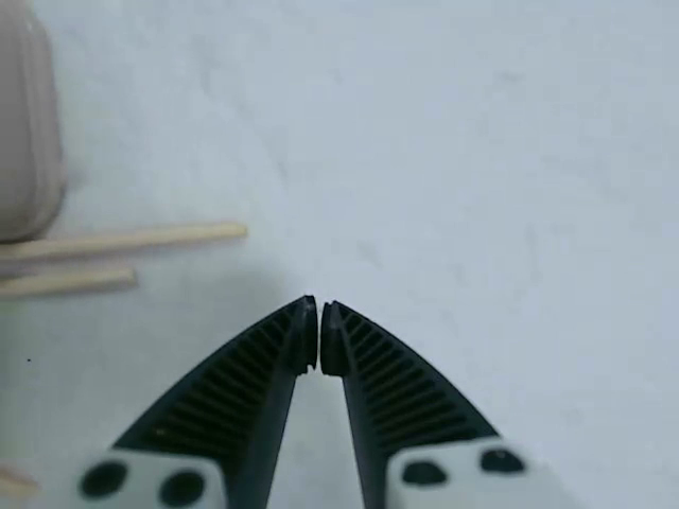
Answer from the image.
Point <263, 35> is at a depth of 0.15 m.
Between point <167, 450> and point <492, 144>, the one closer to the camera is point <167, 450>.
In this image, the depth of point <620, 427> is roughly 0.16 m.
